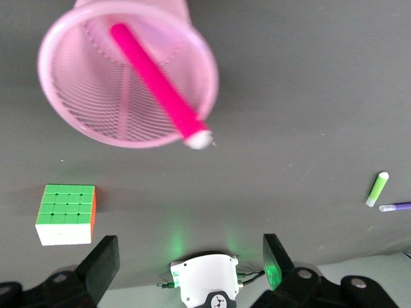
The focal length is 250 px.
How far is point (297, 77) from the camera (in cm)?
26.3
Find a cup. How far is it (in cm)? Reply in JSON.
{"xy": [83, 109], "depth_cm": 15.4}
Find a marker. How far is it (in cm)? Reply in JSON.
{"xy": [154, 83], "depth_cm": 13.6}
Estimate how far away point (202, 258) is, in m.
0.62
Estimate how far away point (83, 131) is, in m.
0.15
